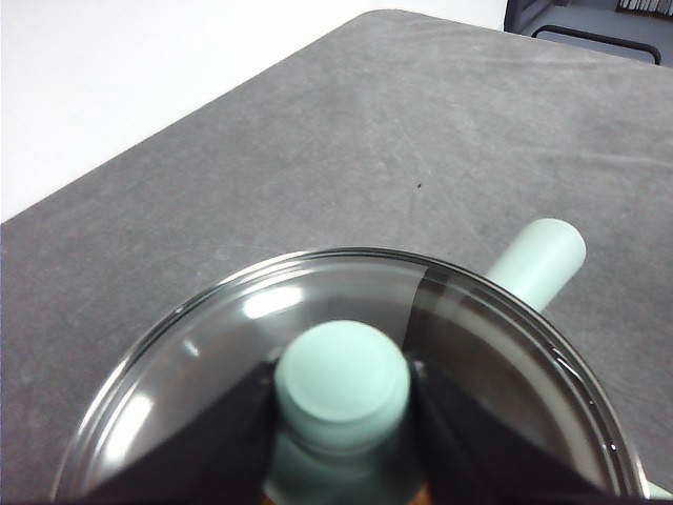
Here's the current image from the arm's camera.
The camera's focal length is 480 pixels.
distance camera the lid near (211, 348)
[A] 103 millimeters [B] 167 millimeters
B
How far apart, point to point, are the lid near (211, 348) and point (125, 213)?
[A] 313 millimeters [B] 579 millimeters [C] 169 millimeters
A
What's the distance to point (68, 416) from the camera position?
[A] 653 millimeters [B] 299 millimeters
B
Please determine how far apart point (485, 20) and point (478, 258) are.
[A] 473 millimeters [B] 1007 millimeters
B
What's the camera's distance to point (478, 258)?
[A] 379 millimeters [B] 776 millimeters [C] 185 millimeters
A
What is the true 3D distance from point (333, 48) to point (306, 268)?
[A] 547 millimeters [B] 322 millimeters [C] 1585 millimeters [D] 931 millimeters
A
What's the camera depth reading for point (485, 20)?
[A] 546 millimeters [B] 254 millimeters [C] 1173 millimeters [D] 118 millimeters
C
